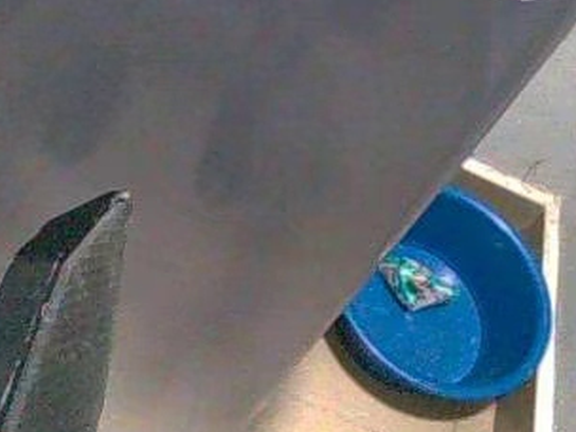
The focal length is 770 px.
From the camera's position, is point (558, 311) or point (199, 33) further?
point (558, 311)

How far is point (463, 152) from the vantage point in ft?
0.916

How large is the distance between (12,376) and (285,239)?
274 millimetres

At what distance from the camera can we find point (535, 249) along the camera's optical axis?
101.9 cm

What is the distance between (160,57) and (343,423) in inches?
27.00

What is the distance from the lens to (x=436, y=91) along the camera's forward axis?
256mm

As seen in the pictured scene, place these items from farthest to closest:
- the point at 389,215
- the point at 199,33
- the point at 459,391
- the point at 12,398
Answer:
the point at 459,391 > the point at 389,215 > the point at 199,33 > the point at 12,398

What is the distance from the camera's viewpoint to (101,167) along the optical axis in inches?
13.69

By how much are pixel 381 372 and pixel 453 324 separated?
0.137 metres

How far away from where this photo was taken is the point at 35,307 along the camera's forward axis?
83mm

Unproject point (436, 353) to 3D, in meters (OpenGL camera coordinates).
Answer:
(0.172, -0.156, -0.920)

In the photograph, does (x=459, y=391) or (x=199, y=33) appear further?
(x=459, y=391)

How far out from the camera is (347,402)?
0.906 m

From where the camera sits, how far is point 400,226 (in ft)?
1.061

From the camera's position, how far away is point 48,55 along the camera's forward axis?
0.301 metres

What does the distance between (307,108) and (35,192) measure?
0.171 metres

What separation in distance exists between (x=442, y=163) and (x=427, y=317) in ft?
2.232

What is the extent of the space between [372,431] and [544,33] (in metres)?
0.729

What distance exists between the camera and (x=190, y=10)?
0.258 m

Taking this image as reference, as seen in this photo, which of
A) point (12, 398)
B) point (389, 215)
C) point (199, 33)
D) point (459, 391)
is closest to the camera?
point (12, 398)

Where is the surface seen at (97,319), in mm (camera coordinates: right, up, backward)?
(-24, -13, -99)

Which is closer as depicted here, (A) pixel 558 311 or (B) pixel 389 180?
(B) pixel 389 180

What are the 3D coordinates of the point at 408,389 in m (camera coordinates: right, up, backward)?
(0.130, -0.185, -0.865)
